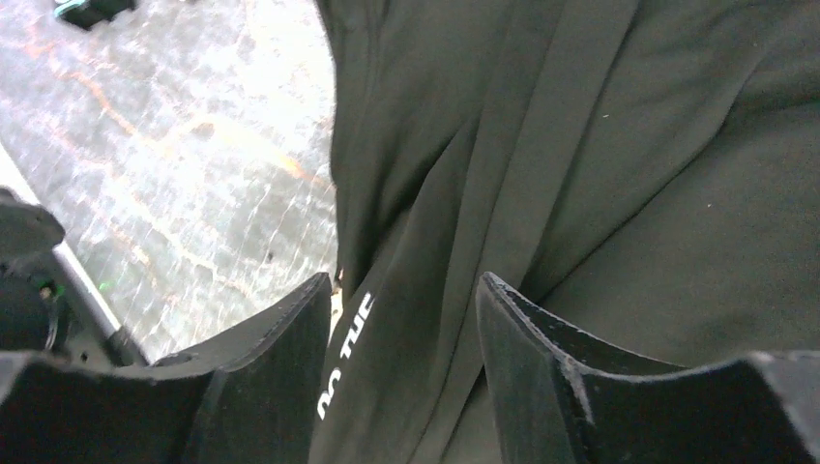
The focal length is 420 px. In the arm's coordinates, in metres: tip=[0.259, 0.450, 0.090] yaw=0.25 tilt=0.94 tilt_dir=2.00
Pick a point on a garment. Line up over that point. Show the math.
Garment: at (576, 147)
Spot straight below the gripper: (426, 273)
Gap right in the picture ≈ 0.067 m
Gap up in the picture ≈ 0.058 m
Picture right, in the arm's axes = (cos(yaw), sin(yaw)) = (cos(0.25), sin(0.25)) = (0.969, 0.247)
Picture up, in the arm's axes = (-sin(yaw), cos(yaw)) = (-0.247, 0.969)
Move = gap right × picture right + gap up × picture up = 0.067 × (0.969, 0.247) + 0.058 × (-0.247, 0.969) = (0.051, 0.073) m
Goal = tip + move = (0.259, 0.450) + (0.051, 0.073) = (0.310, 0.523) m
Distance to move = √(0.051² + 0.073²) = 0.089 m
Lined up to begin with (within 0.02 m)? 0.089 ≥ 0.02, so no
